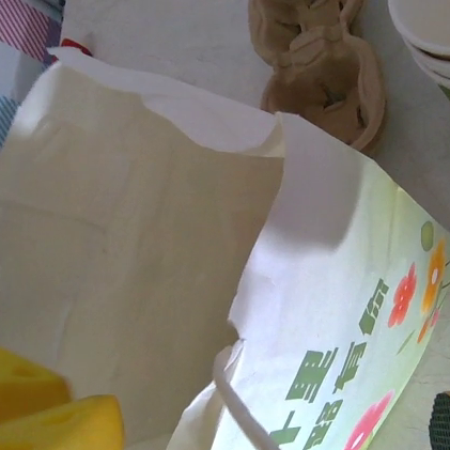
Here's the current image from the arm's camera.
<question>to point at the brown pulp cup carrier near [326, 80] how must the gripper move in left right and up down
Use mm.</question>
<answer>right by 44 mm, up by 51 mm</answer>
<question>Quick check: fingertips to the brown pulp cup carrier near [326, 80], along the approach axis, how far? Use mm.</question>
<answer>313 mm</answer>
